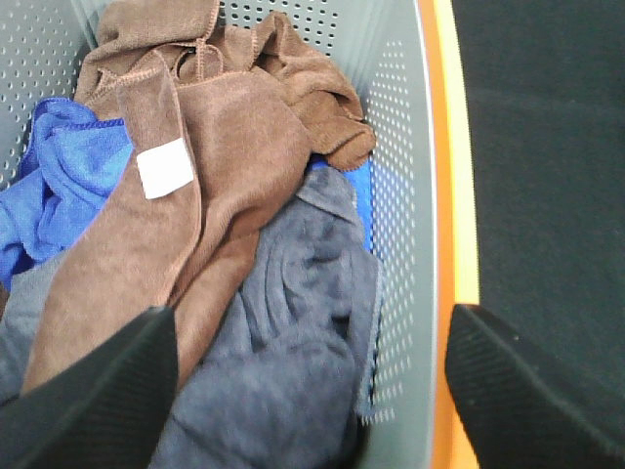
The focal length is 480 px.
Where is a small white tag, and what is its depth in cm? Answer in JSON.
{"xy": [166, 170], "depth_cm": 28.3}
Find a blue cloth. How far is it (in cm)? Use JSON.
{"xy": [74, 161], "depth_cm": 31.6}
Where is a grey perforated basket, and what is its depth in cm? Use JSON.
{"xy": [374, 36], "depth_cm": 37.4}
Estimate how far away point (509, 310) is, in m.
0.40
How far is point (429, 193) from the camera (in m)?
0.24
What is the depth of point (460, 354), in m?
0.11
